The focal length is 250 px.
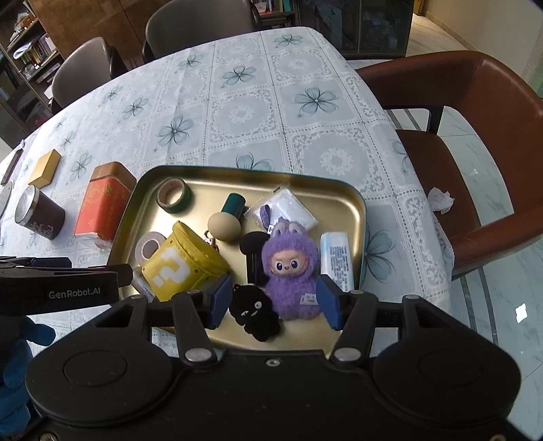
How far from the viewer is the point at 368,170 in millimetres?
317

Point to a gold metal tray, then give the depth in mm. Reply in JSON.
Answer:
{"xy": [353, 203], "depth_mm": 289}

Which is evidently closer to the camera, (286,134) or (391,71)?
(286,134)

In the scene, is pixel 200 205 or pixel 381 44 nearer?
pixel 200 205

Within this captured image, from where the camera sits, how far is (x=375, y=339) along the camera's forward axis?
21.6 centimetres

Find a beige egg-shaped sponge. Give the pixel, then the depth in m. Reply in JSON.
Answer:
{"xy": [223, 225], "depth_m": 0.275}

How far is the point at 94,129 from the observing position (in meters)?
0.472

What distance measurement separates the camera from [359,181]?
31.1cm

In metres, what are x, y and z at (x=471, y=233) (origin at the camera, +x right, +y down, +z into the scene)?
(0.336, 0.019, 0.335)

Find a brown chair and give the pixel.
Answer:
[500,118]

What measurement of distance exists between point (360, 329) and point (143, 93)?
25.05 inches

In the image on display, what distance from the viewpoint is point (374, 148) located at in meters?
0.330

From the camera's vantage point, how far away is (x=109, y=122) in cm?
46.9

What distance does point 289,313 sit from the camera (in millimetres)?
237

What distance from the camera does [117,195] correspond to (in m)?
0.310

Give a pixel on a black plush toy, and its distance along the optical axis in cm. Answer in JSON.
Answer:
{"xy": [255, 310], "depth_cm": 23.0}

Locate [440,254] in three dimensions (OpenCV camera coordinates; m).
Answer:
(0.199, 0.039, 0.254)

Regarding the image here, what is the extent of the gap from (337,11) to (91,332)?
201.3cm

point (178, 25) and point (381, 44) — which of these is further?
point (381, 44)

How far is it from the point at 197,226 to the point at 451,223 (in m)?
0.636

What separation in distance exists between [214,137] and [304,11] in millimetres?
1597

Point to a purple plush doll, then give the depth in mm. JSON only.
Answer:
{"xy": [292, 268], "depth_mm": 231}
